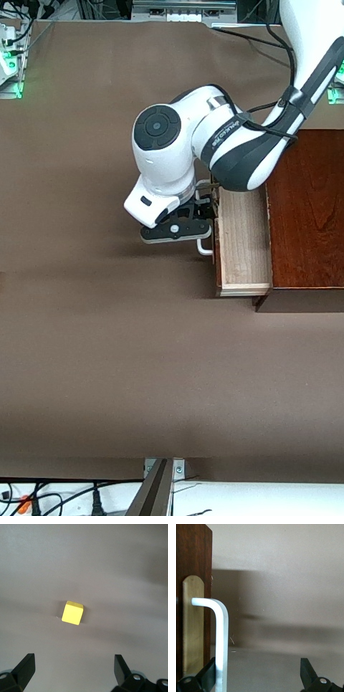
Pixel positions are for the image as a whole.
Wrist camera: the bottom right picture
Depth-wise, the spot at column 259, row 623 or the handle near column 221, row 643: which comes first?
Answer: The handle near column 221, row 643 is nearer the lens.
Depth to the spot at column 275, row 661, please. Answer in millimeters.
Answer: 284 millimeters.
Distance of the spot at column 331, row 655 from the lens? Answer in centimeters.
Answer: 26 centimeters from the camera.
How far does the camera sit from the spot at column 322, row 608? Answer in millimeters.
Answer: 262 millimeters from the camera.
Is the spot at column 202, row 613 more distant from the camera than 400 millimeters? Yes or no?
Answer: No
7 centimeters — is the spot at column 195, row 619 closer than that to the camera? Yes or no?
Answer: No
